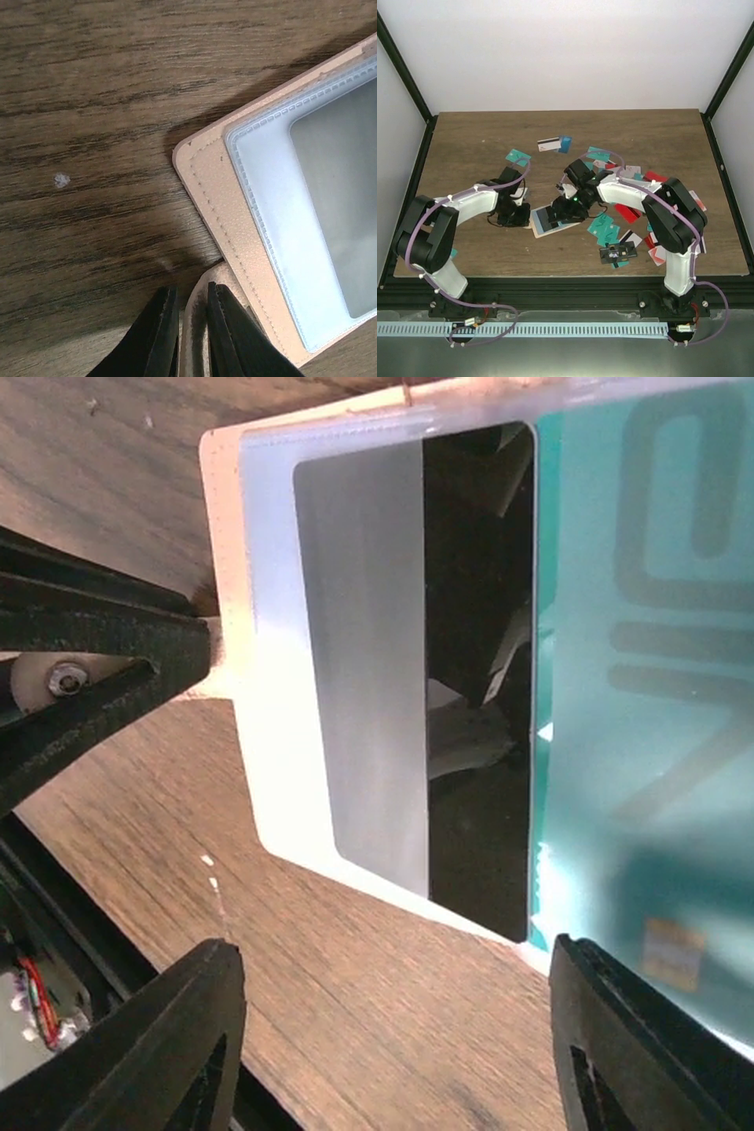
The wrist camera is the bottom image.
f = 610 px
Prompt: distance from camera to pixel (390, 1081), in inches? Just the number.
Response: 7.0

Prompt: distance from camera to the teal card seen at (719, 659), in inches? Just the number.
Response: 3.0

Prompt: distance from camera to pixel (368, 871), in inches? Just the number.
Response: 5.9

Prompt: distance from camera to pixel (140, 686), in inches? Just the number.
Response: 5.7

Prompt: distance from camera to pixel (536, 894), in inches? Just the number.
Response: 4.4

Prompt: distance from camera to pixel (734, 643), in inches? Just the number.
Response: 2.9

